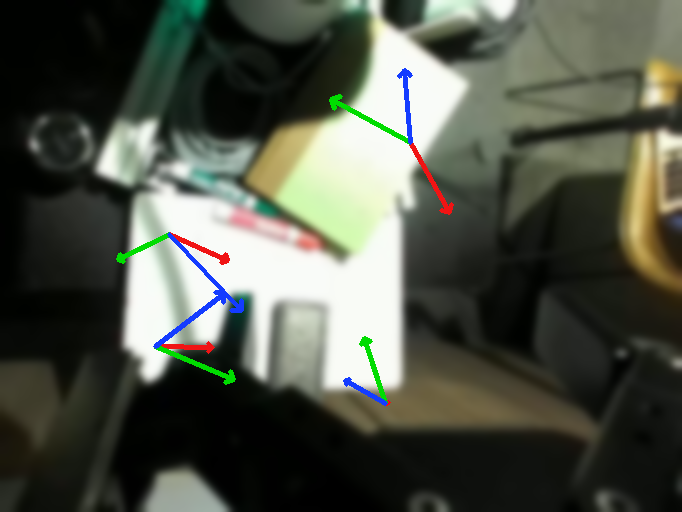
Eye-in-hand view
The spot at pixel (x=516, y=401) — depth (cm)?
Around 123.2 cm

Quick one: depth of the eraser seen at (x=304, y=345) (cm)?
Around 54.0 cm

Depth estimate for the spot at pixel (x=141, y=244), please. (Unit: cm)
Around 52.0 cm

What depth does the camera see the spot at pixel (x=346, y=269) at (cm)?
Around 57.8 cm

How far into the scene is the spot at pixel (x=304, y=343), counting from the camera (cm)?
Around 54.1 cm

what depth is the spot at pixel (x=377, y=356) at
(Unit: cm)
Around 57.3 cm

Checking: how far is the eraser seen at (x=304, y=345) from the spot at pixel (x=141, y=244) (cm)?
Around 19.7 cm

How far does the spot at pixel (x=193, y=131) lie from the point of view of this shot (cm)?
Around 53.5 cm

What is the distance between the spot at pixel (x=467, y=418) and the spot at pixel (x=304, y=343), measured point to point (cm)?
Around 64.0 cm

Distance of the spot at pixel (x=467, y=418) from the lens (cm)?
Around 106.2 cm

